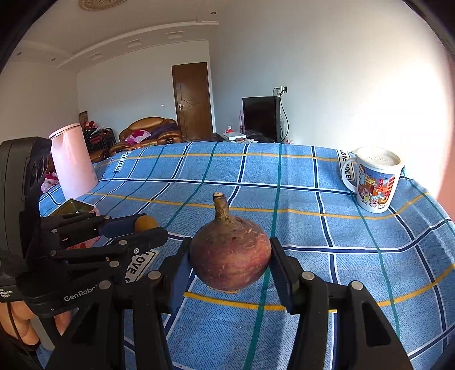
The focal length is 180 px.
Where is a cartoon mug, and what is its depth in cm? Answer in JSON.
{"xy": [372, 182], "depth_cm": 20.9}
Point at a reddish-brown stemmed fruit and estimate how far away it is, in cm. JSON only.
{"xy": [230, 256], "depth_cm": 8.5}
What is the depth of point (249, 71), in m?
1.894
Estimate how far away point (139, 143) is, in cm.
294.0
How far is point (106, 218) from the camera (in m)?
0.142
